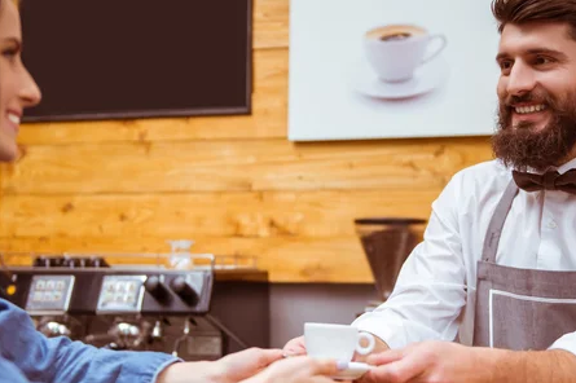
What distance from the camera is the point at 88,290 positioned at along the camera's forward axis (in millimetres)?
2280

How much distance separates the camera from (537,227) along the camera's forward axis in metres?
1.79

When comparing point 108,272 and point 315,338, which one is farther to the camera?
point 108,272

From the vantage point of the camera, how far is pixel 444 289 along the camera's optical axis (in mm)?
1781

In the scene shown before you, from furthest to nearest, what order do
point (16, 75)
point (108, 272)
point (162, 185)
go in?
point (162, 185)
point (108, 272)
point (16, 75)

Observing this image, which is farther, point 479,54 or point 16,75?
point 479,54

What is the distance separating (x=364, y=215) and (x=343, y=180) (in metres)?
0.13

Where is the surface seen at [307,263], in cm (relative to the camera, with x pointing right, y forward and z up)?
(6, 260, -23)

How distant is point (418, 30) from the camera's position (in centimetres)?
251

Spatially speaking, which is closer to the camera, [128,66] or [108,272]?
[108,272]

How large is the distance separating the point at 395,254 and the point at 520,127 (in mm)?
652

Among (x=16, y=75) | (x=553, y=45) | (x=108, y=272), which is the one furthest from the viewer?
(x=108, y=272)

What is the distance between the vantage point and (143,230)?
2.78 m

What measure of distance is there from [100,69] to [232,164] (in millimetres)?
632

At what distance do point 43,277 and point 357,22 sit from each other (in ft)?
4.06

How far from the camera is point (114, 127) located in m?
2.85

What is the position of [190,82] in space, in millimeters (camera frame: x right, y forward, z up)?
(-331, 2775, 373)

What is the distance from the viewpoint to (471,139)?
2.46m

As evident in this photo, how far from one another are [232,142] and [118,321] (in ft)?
2.43

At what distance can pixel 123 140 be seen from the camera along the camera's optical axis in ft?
9.31

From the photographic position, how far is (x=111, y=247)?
2805 millimetres

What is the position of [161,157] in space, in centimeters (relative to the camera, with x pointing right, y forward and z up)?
(-43, 279, 12)

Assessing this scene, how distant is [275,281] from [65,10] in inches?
50.1
